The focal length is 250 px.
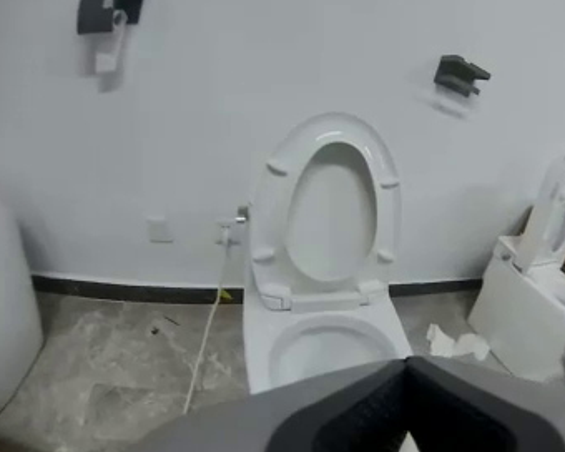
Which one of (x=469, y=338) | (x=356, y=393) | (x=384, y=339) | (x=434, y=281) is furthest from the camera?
(x=434, y=281)

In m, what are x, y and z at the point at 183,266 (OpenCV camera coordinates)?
(-0.387, 0.151, 1.026)

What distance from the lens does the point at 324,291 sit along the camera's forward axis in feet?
1.965

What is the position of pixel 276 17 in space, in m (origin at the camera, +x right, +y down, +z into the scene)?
(-0.067, -0.581, 0.631)

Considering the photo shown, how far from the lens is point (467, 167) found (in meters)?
0.819

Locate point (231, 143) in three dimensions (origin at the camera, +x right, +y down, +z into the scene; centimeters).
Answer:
(-16.5, -25.1, 81.1)

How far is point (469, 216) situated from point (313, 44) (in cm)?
97.1

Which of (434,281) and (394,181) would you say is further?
(434,281)

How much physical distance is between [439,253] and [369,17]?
1034 mm

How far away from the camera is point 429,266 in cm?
107.3

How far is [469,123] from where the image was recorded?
73.6 centimetres

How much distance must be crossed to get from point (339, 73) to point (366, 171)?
381 mm

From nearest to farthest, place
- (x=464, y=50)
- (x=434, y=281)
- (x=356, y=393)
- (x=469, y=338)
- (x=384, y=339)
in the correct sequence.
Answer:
(x=356, y=393)
(x=384, y=339)
(x=464, y=50)
(x=469, y=338)
(x=434, y=281)

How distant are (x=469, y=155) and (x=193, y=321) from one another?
130.3cm

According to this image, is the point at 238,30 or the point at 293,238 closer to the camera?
the point at 293,238

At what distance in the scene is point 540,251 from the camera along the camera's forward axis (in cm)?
58.7

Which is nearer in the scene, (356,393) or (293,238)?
(356,393)

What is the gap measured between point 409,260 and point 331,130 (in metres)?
0.812

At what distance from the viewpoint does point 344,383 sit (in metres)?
0.081

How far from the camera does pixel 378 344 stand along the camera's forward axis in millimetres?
545

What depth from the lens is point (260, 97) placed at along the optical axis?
0.743 meters

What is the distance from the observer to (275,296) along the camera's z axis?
584 millimetres

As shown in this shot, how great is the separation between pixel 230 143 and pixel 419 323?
1076 mm
